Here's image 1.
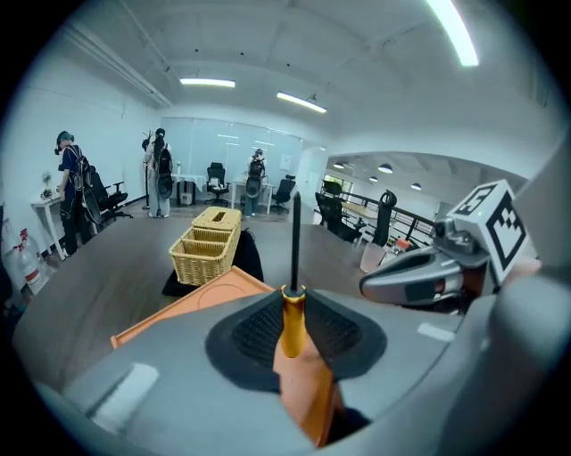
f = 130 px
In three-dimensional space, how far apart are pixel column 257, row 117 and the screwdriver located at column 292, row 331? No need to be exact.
Roughly 434 cm.
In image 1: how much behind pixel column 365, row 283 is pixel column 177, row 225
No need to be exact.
I'd say 36 cm.
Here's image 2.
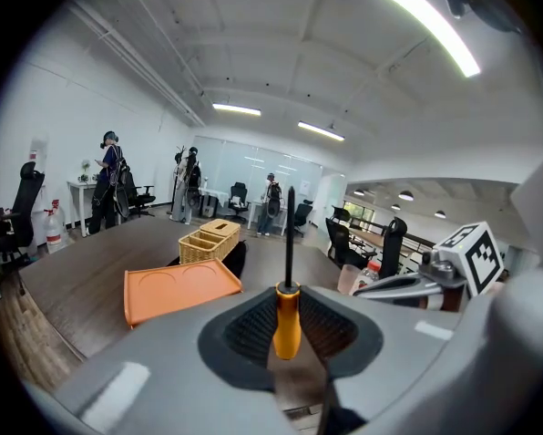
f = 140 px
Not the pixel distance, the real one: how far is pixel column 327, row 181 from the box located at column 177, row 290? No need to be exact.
Somewhere around 468 cm.
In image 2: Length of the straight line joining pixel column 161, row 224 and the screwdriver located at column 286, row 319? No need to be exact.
About 85 cm, straight-line.
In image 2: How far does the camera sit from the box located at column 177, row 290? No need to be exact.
The depth is 24 cm.
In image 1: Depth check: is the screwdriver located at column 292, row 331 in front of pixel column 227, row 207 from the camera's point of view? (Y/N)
Y.
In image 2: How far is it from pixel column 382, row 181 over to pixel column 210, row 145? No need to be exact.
My estimate is 491 cm.
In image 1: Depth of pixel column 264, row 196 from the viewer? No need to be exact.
Roughly 352 cm.
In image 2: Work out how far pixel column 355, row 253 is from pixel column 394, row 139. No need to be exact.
Just about 293 cm.
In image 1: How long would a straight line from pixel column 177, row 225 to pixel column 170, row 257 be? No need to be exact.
They're about 25 cm apart.
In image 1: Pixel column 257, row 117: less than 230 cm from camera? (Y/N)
N.
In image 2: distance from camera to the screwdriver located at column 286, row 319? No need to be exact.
11 cm, roughly.
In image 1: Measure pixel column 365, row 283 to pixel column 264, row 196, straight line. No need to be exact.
My estimate is 358 cm.
